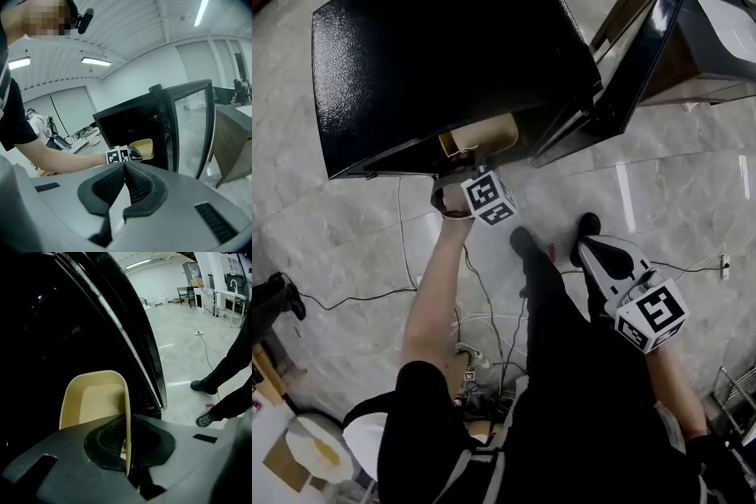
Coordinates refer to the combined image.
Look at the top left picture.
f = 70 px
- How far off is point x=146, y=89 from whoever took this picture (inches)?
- 129.6 in from the camera.
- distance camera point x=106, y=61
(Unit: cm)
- Point x=106, y=61 sits about 212.3 cm away.
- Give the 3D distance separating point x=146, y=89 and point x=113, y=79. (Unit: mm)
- Best guess: 1961 mm.
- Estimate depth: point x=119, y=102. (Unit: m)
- Looks like 4.191 m.
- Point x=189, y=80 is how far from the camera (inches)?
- I'd estimate 92.9 in.
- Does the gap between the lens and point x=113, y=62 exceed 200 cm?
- yes
